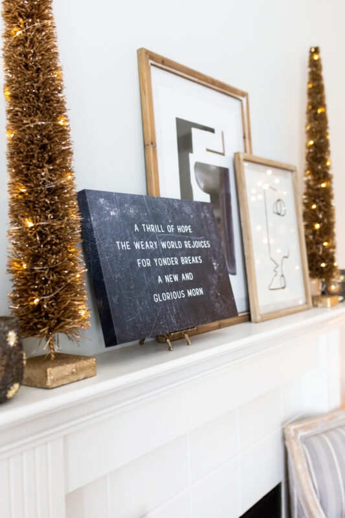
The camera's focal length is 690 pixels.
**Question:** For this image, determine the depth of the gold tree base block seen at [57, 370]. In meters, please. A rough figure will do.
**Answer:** 1.0 meters

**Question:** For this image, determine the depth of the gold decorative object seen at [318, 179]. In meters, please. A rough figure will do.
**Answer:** 1.6 meters

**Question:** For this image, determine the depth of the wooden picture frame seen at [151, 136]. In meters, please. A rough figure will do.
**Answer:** 1.2 meters

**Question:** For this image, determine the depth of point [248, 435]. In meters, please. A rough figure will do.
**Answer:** 1.4 meters

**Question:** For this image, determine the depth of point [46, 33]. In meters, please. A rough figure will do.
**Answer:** 1.0 meters

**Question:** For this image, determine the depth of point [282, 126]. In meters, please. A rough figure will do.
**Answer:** 1.6 meters

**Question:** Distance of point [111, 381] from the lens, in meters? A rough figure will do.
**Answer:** 1.0 meters

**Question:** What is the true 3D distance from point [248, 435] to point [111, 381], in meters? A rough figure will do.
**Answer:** 0.5 meters

